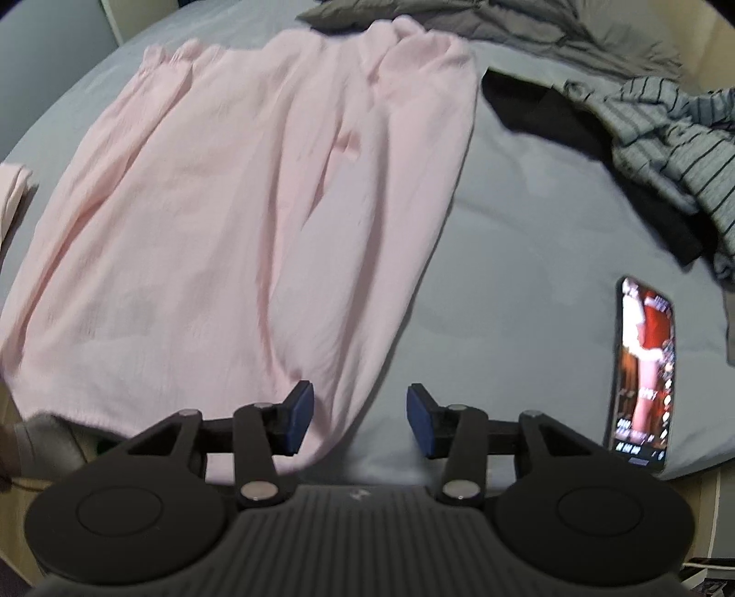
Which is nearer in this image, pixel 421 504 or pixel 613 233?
pixel 421 504

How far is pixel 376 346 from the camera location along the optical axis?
0.731 feet

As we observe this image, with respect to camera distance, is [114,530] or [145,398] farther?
[145,398]

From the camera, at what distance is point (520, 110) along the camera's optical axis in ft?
1.108

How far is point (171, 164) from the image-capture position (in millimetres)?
288

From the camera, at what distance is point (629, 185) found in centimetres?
27.5

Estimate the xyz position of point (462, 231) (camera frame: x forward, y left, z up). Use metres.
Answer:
(0.266, -0.082, 0.063)

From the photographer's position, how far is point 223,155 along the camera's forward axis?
30.1 cm

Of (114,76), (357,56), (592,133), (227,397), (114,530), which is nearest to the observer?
(114,530)

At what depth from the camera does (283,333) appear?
21.1 centimetres

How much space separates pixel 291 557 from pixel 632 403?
10.37 inches

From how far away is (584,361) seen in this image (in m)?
0.214

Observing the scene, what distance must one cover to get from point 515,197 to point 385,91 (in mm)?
192

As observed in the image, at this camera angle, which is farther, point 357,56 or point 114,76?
point 114,76

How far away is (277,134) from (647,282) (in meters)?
0.387

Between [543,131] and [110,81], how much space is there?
95.8 cm

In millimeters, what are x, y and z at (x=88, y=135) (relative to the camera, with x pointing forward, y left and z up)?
(356, 420, 268)

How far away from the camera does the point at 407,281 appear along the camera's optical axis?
0.246 meters

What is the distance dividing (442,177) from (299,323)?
0.187 m

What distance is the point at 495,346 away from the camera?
8.81 inches

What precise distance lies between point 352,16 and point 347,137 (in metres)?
0.425

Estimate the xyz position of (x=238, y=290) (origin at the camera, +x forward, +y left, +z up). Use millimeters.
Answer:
(235, 87, 13)

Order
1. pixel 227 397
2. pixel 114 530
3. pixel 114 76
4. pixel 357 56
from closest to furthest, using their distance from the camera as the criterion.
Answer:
pixel 114 530 < pixel 227 397 < pixel 357 56 < pixel 114 76
